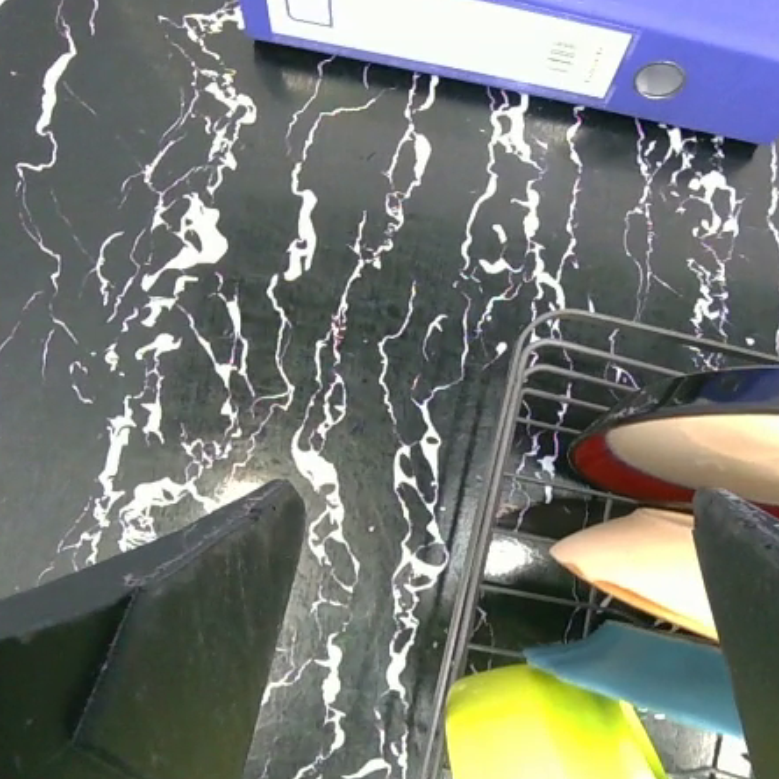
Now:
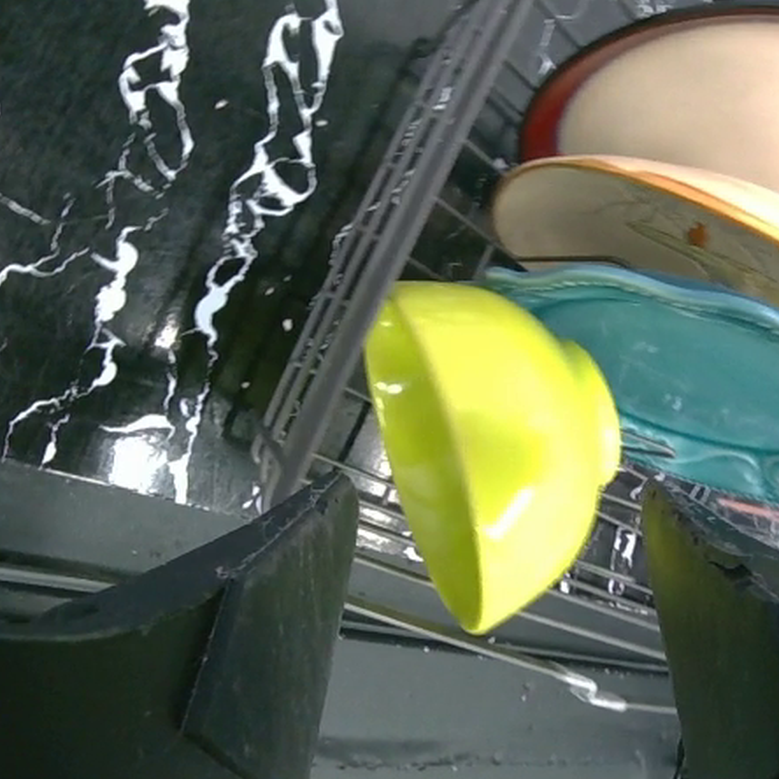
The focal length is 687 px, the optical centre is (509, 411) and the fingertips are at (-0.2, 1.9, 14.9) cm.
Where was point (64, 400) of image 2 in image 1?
[316, 764]
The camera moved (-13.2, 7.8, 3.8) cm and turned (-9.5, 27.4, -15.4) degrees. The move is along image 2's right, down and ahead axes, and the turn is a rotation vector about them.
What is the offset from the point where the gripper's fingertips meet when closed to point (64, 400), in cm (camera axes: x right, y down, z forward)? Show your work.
In image 1: (316, 764)
Lens distortion: small
Corrected for the turn = (316, 764) rotated by (9.5, -27.4, 15.4) degrees = (-204, 593)
Shift in x = -204 - 64 = -268 px
Pixels from centre = -204 - 509 = -713 px
Depth = (focal length * move right - pixels from centre * move ahead) / shift = (687 * (-13.2) - (-713) * 3.8) / (-268) = (-9068.4 - (-2709.4)) / (-268) = -6359 / (-268) = 23.7 cm
Right of the camera: about -15.6 cm
Down from the camera: about -0.4 cm
From the fingertips = (right, down, depth) - fingertips = (-15.6, -0.4, 23.7) - (-0.2, 1.9, 14.9) = (-15.4, -2.3, 8.8) cm
Is that point where the fingertips would close? no
